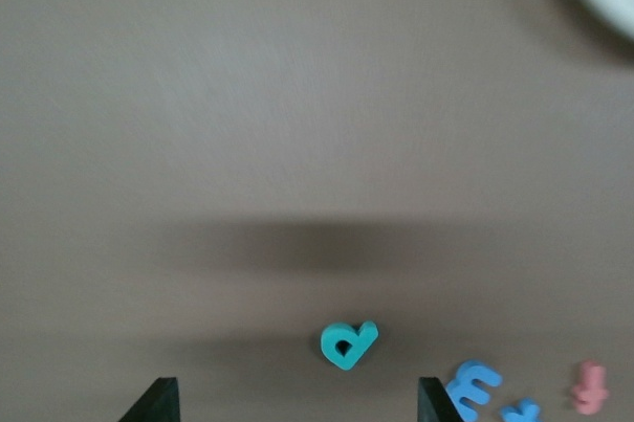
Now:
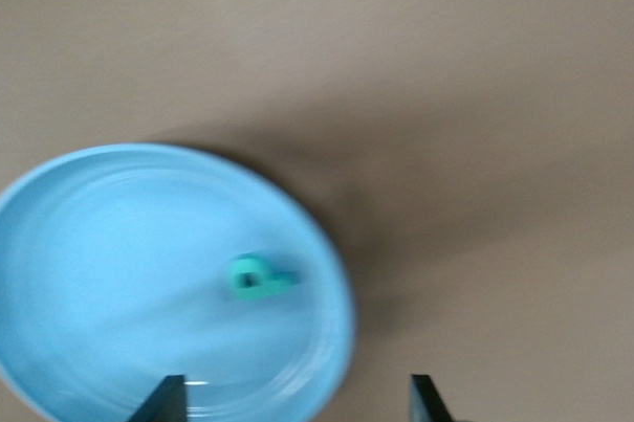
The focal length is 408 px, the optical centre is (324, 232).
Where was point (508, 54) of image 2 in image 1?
[86, 198]
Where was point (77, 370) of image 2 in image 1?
out of view
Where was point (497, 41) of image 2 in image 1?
[77, 183]
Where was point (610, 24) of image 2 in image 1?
[178, 205]
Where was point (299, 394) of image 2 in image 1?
out of view
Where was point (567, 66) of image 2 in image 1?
[138, 226]
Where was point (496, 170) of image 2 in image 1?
[62, 294]
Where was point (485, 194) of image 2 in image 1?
[48, 313]
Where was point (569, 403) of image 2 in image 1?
out of view
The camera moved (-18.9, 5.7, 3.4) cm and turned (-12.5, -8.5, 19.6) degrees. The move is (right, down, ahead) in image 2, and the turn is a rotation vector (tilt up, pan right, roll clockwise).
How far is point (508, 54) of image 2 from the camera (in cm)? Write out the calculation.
In image 1: (86, 198)
Lens distortion: small
With the camera's turn undone = (86, 198) rotated by (12.5, 8.5, -19.6) degrees = (144, 182)
Disparity in x = 144 - 508 = -364 px
Pixels from centre = 144 - 324 = -180 px
Depth = (focal length × move right - pixels from centre × move ahead) / disparity = (408 × (-18.9) - (-180) × 3.4) / (-364) = (-7711.2 - (-612)) / (-364) = -7099.2 / (-364) = 19.5 cm
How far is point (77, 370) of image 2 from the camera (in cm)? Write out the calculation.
In image 1: out of view, so can't triangulate
Depth by eye ≈ 23.9 cm
